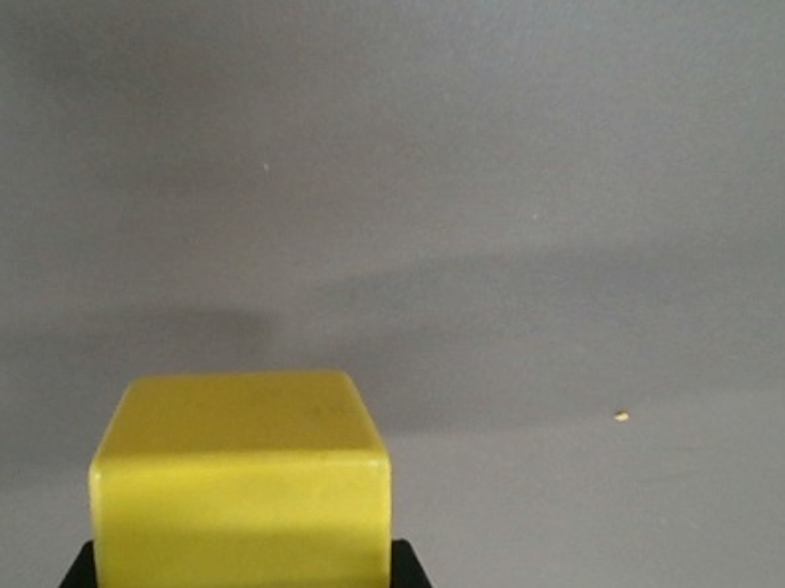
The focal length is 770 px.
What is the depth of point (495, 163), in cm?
20.4
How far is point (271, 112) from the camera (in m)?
0.198
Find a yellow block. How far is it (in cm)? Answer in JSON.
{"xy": [237, 485], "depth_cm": 12.1}
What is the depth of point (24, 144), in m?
0.201
